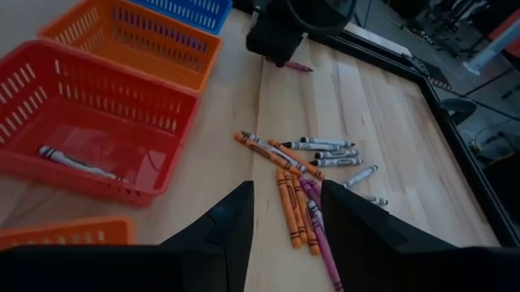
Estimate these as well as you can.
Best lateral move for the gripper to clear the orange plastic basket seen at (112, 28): right.
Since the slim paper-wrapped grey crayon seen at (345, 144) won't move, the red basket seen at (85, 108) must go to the right in the image to meet it.
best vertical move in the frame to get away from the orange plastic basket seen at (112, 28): down
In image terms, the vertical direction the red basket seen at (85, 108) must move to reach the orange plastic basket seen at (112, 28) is up.
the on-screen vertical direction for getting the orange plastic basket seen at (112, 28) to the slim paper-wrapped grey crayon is down
